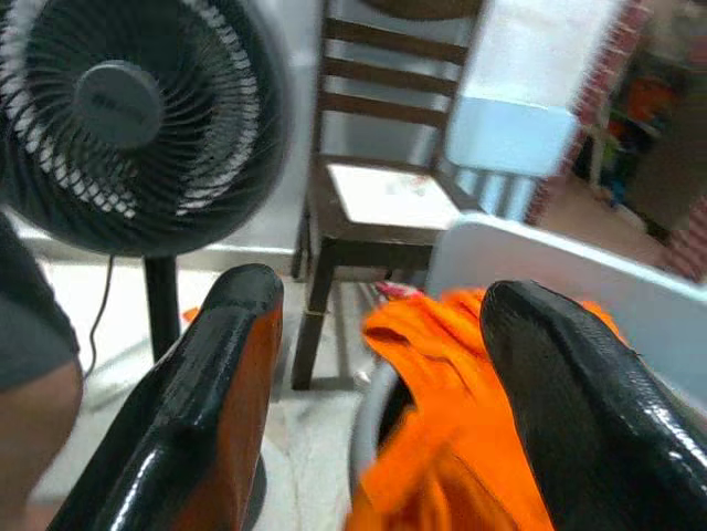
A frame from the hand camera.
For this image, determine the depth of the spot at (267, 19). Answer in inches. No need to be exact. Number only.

14

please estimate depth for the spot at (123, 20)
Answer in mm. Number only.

333

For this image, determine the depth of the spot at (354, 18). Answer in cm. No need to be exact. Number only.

102

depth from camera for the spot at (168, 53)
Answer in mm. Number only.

346

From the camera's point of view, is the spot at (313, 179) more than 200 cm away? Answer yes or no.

no

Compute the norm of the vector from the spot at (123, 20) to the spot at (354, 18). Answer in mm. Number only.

800

